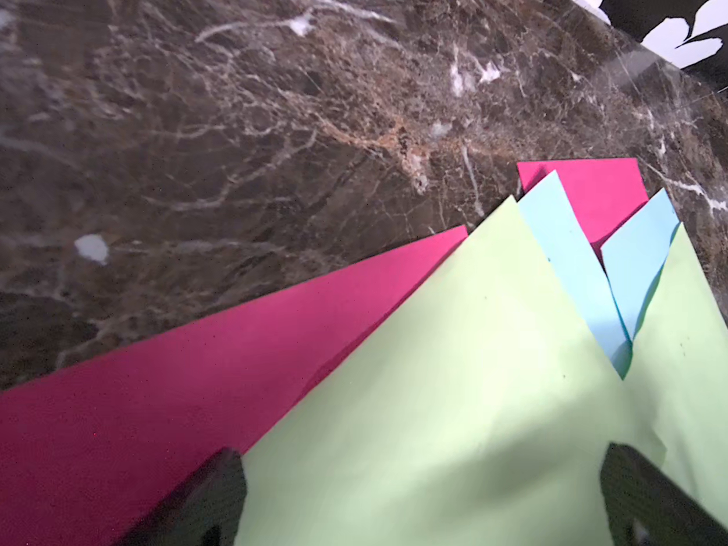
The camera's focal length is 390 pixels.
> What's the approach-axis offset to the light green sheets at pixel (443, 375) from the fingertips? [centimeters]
The gripper's remaining advance to be level with the light green sheets at pixel (443, 375) is 4.2cm.
